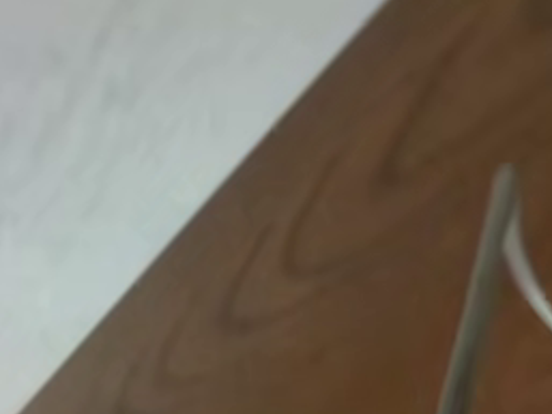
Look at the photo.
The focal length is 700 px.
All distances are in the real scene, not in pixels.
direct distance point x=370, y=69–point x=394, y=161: 69 mm.
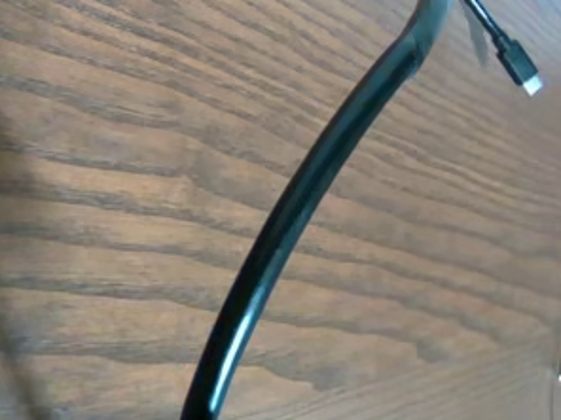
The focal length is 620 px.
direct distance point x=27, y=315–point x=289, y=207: 70 mm.
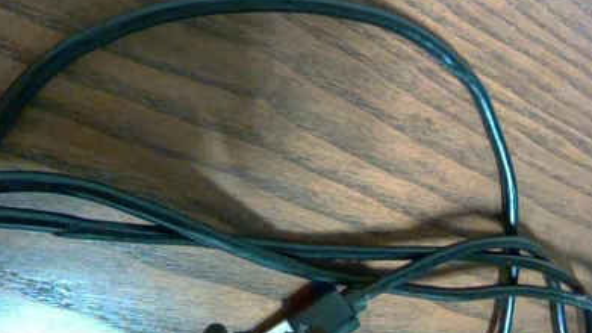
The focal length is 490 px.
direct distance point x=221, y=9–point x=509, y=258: 135 mm.
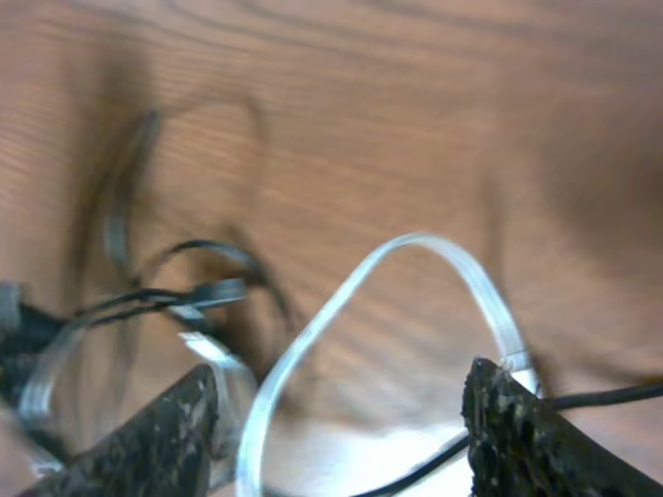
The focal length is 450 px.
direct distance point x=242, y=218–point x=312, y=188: 54 mm.
